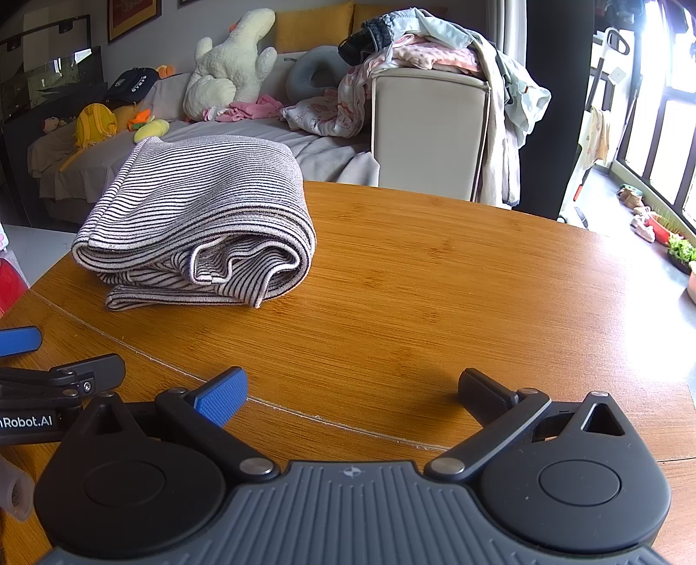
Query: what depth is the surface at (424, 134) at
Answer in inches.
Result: 23.4
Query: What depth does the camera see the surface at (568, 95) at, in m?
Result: 0.761
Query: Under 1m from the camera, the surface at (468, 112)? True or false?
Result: true
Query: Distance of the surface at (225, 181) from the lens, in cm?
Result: 19.9
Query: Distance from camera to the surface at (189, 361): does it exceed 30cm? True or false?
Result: false
